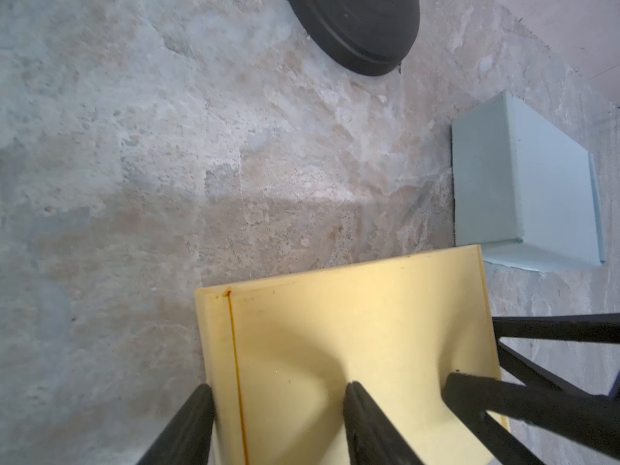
Operator: The yellow box at (342,322) is how far from the black microphone stand at (358,32)?
a) 329 millimetres
b) 641 millimetres
c) 169 millimetres
Robot: c
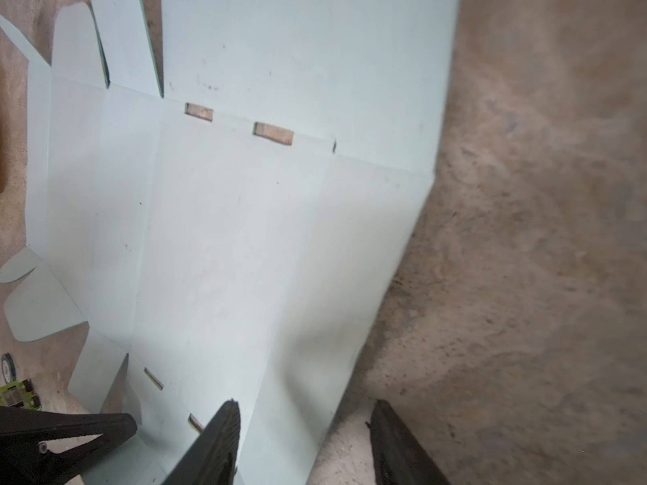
Operator: The little roll at (8,363) is how far from point (482,132)?
a) 496 millimetres
b) 335 millimetres
Robot: a
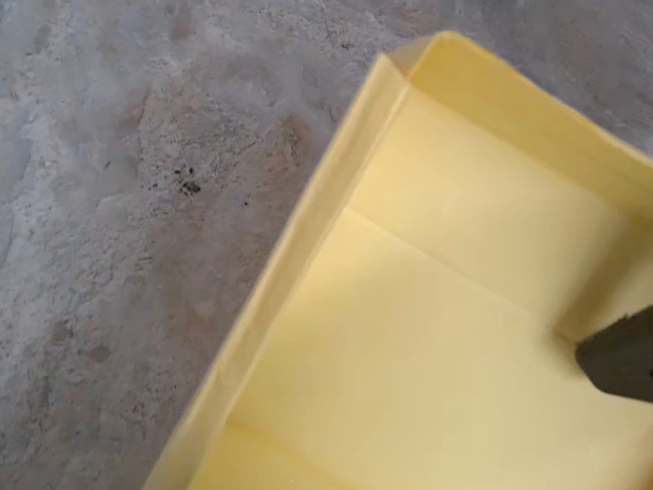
Operator: The box floor at (428,328) is how far from point (551,402)?
a) 12 millimetres
b) 7 millimetres
c) 21 millimetres
d) 37 millimetres
Robot: d
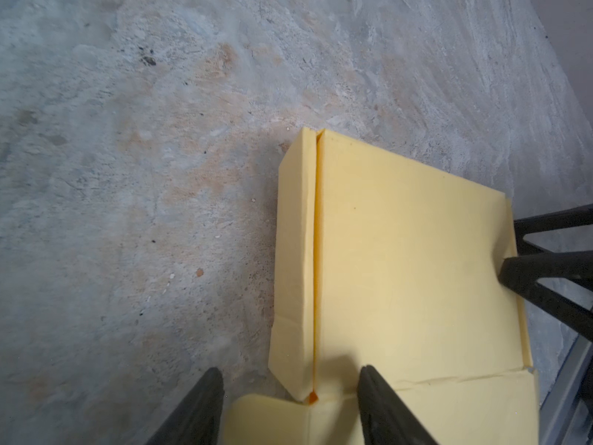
Operator: The panel at (408,250) is how far from point (111,108)?
a) 76 millimetres
b) 36 millimetres
c) 159 millimetres
d) 17 millimetres
Robot: c
